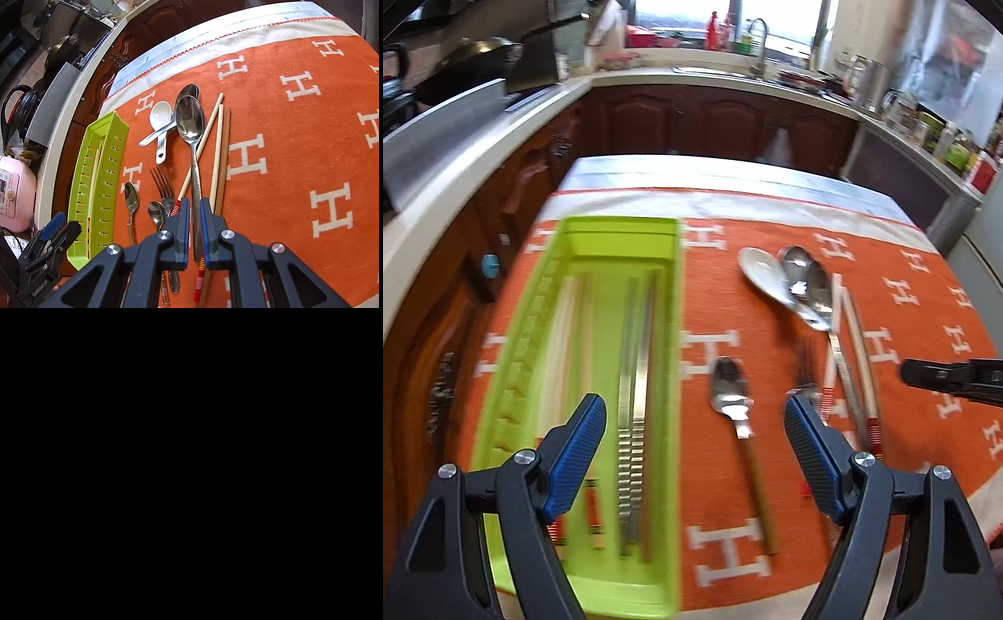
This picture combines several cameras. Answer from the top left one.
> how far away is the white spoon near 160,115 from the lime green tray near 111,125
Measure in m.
0.088 m
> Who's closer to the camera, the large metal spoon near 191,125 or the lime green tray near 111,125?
the large metal spoon
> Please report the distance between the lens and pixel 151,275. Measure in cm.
5.0 cm
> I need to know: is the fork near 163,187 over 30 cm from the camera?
no
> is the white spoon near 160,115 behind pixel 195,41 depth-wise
no
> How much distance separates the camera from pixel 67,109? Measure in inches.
15.5 in
